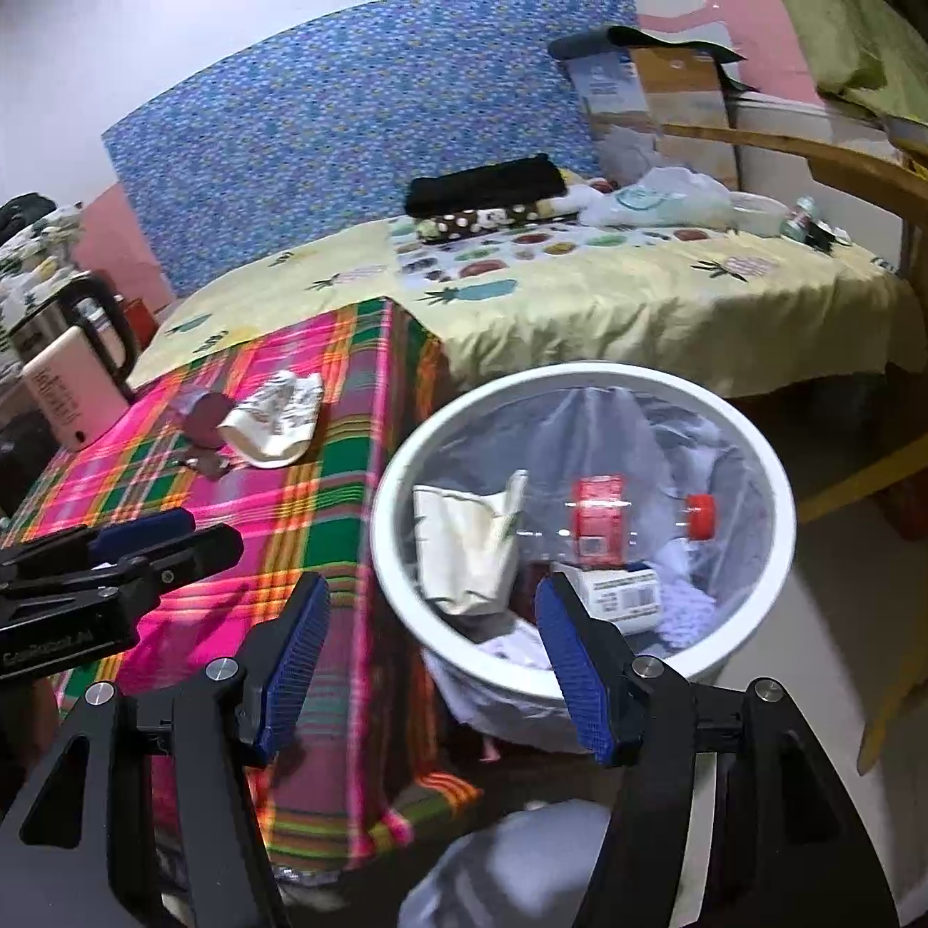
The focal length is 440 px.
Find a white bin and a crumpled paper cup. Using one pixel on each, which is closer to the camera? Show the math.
White bin: pixel (775, 500), depth ≈ 17.5 cm
Crumpled paper cup: pixel (468, 550), depth ≈ 25.1 cm
Comparison: 17.5 < 25.1
Closer to the camera: white bin
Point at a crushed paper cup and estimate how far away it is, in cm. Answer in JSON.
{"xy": [275, 422], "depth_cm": 33.1}
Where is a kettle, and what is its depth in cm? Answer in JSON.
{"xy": [76, 336], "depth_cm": 43.4}
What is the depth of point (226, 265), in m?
1.350
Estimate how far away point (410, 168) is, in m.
1.168
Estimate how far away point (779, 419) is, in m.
0.808
